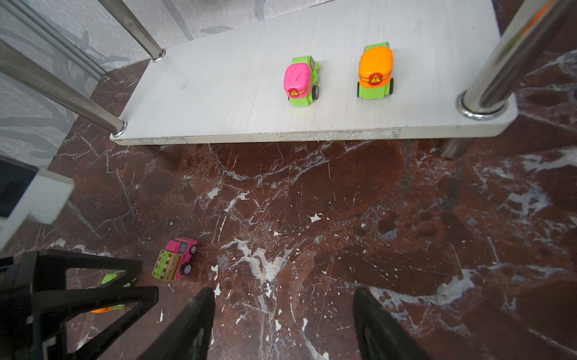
the depth at the pink-and-green car @ [301, 75]? Tell me briefly.
19.2 centimeters from the camera.
Tell me the width of the pink toy car @ [173, 266] in the real world. Tell me briefly.
About 4.0 centimeters, judging by the image.
Q: distance between the pink-and-green car @ [301, 75] and the orange-topped green car @ [375, 83]? Tell me briefly.
Best guess: 6.6 centimeters.
In this picture, how far from the camera is the pink toy car @ [173, 266]? Tell me briefly.
Roughly 24.6 centimeters.
Compute the depth of the chrome post @ [149, 44] in camera coordinates. Tell me briefly.
The depth is 37.0 centimeters.
Give the depth of the orange-topped green car @ [375, 83] relative to the camera. Tell me briefly.
It's about 16.9 centimeters away.
